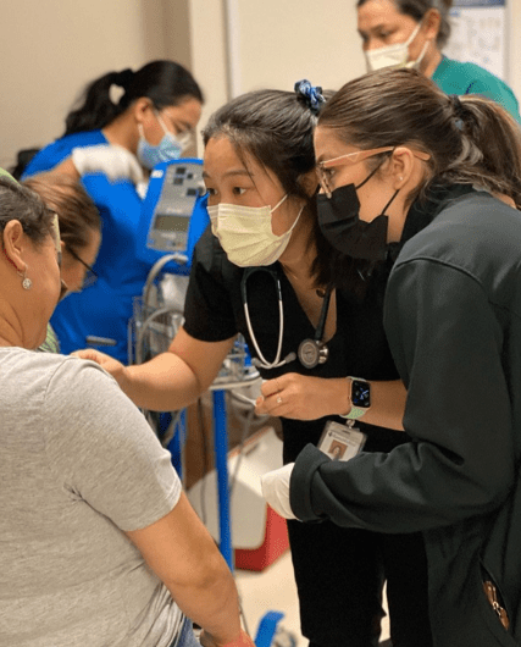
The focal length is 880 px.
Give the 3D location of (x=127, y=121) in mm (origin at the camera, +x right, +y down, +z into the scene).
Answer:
(-457, -694, 3033)

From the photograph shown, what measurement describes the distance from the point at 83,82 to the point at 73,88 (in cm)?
5

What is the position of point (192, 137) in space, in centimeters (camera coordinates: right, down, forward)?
(-24, -66, 313)

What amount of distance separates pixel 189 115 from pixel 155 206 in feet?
2.77

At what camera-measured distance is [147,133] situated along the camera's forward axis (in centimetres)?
300

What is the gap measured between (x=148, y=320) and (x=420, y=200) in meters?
1.08

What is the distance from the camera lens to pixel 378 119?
130 cm

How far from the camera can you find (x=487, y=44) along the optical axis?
426 cm

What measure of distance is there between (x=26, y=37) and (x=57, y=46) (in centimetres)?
13

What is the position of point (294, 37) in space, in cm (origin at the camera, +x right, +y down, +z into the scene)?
(14, -121, 375)

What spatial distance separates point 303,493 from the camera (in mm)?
1263

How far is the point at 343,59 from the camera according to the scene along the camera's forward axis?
12.6 feet

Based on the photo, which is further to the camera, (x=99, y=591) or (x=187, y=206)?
(x=187, y=206)

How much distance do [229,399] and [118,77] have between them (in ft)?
4.30

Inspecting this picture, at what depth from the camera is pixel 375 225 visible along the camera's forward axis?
1352mm

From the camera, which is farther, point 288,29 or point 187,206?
point 288,29

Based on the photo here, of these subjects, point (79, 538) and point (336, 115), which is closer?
point (79, 538)

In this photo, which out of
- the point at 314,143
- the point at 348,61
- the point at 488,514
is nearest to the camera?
the point at 488,514

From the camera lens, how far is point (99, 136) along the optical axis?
117 inches

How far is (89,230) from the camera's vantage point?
7.15 ft

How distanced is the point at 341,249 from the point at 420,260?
1.10 ft

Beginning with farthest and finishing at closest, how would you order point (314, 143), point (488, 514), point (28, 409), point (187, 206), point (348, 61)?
point (348, 61), point (187, 206), point (314, 143), point (488, 514), point (28, 409)

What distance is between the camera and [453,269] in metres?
1.09
